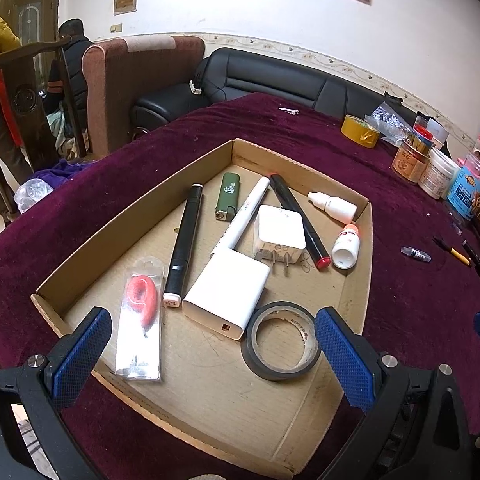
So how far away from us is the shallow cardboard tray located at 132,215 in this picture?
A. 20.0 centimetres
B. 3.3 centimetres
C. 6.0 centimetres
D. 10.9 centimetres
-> A. 20.0 centimetres
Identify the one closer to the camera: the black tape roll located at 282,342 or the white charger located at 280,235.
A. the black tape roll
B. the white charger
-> A. the black tape roll
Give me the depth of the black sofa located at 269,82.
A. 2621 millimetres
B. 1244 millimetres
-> B. 1244 millimetres
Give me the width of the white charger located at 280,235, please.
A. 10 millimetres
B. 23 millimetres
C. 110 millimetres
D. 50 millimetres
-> D. 50 millimetres
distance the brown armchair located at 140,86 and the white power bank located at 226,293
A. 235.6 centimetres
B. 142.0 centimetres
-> B. 142.0 centimetres
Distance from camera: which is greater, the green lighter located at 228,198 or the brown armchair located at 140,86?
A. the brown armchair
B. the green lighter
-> A. the brown armchair
